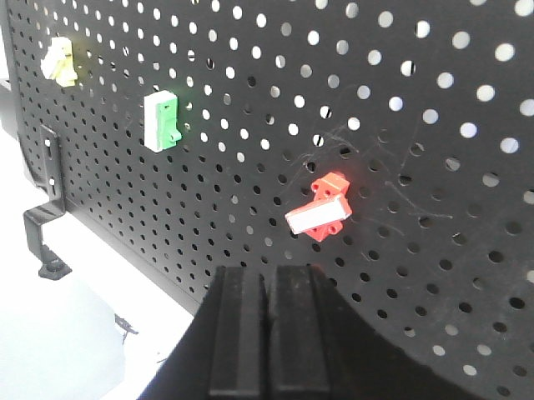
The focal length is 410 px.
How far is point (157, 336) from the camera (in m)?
0.35
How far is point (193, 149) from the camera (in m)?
0.28
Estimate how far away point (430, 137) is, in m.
0.19
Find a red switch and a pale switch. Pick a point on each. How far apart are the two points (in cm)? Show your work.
Red switch: pixel (321, 211), depth ≈ 21.5 cm
Pale switch: pixel (61, 63), depth ≈ 32.7 cm
Difference across the image ≈ 21.9 cm
Depth difference = 32.7 − 21.5 = 11.2 cm
Straight-line distance = √(difference across the image² + depth difference²) = √(21.9² + 11.2²) = 24.6 cm
